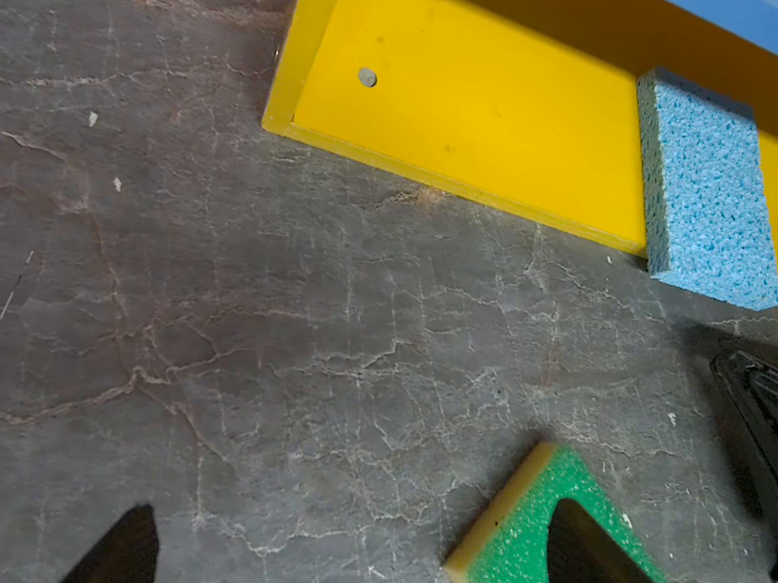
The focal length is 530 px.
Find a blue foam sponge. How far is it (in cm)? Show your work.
Location: (712, 254)
Edge pixels: (701, 88), (715, 298)
Size in the image = sqrt((715 - 701)^2 + (298 - 88)^2) = 210 px
Actual size ≈ 11.9 cm
Distance = focal length * actual size / size in the image = 530 * 11.9 / 210 = 30.0 cm
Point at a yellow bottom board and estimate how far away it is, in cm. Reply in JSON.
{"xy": [505, 40], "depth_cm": 29.1}
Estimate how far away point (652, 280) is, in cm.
29.1
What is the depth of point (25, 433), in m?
0.180
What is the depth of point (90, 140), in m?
0.216
